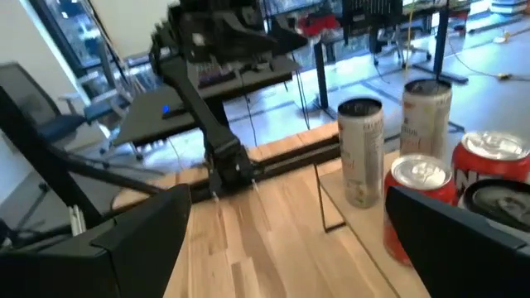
Along its longest axis, how long is the white can seen at (359,111)? No need to be exact.
roughly 0.16 metres
Need the closer of the red can seen at (420,173) and the white can seen at (359,111) to the camera.
the red can
Measured side to side, is the white can seen at (359,111) larger than 0.03 metres?
yes
